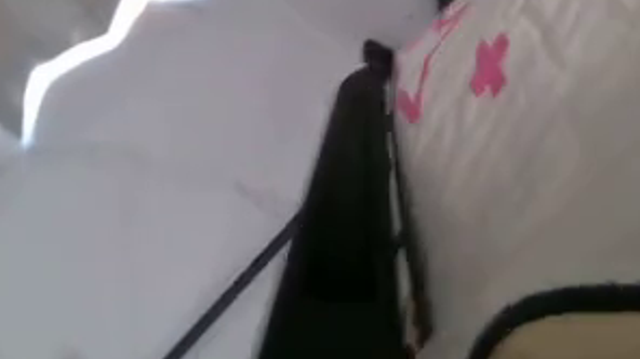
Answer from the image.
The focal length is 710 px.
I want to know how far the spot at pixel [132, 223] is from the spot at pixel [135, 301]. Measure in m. Roughly 0.129 metres
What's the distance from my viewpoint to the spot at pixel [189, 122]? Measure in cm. Roughly 122.2 centimetres
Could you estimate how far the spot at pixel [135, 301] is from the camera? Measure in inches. Roughly 43.7 inches
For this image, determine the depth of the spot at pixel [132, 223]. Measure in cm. Roughly 116.2 centimetres
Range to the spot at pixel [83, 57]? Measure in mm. Roughly 1295 millimetres
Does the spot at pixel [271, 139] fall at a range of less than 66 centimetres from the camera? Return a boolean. False
